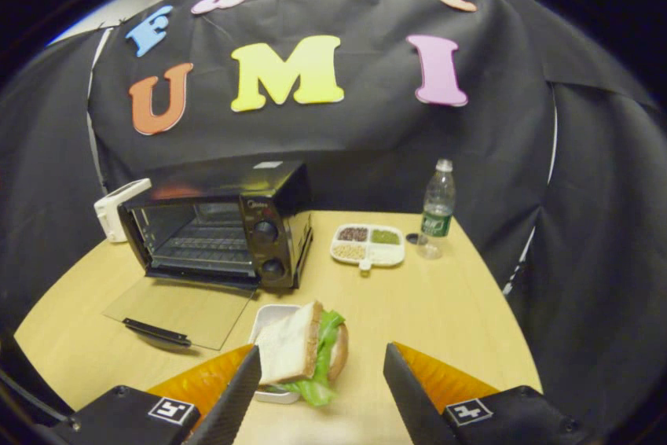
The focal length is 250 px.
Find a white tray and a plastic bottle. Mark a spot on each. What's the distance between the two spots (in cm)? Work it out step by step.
White tray: pixel (381, 254), depth: about 50.4 cm
Plastic bottle: pixel (441, 191), depth: about 42.0 cm
Offset in the image plane: about 16.5 cm
Depth offset = 50.4 - 42.0 = 8.4 cm
Straight-line distance = sqrt(offset in the image plane^2 + depth offset^2) = sqrt(16.5^2 + 8.4^2) = 18.5 cm
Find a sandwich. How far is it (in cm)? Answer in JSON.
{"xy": [301, 342], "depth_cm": 22.1}
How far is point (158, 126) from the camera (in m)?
0.640
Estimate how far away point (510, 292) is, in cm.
80.7
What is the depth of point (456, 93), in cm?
46.6
